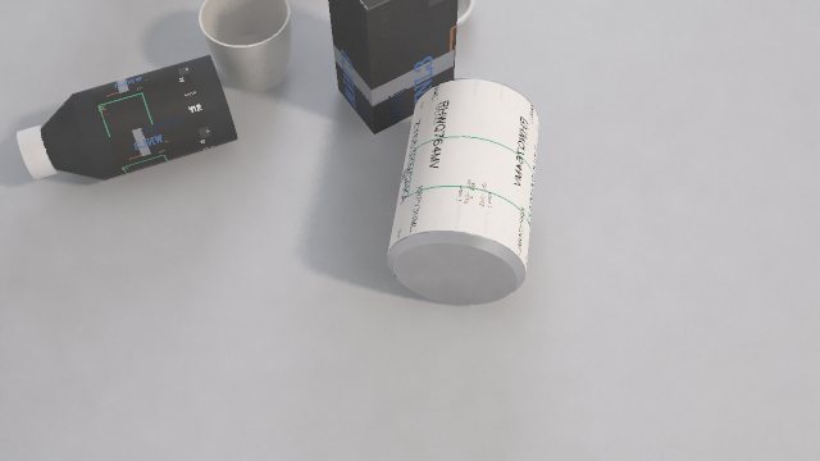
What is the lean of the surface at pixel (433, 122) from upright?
Roughly 53°
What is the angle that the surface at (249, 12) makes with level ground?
Roughly 83°
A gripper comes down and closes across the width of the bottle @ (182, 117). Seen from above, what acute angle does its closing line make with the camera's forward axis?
Roughly 22°
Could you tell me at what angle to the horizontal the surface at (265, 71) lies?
Roughly 82°
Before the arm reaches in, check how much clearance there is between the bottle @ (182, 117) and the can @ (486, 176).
Roughly 4.2in
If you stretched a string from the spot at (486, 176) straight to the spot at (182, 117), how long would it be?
Roughly 7.3in
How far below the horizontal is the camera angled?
Roughly 58°
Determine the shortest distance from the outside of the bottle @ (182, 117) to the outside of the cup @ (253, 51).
Roughly 0.2in
